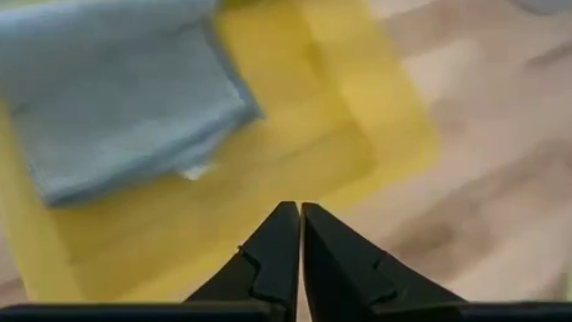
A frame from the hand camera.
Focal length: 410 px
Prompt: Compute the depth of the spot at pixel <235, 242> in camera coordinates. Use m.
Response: Roughly 0.282 m.

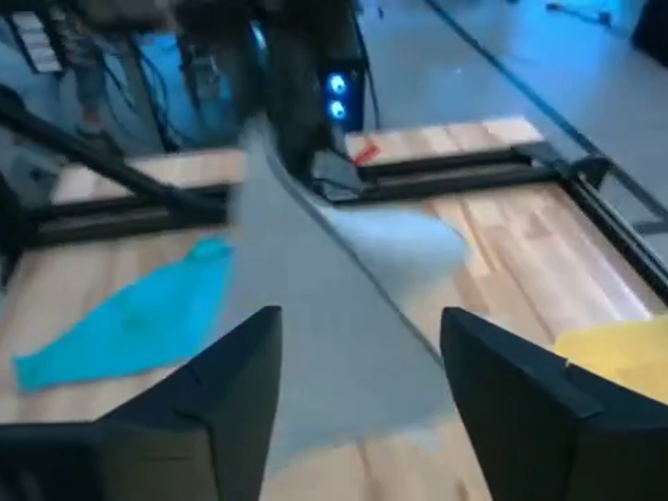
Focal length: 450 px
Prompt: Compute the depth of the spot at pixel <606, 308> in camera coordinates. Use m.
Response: Roughly 0.480 m.

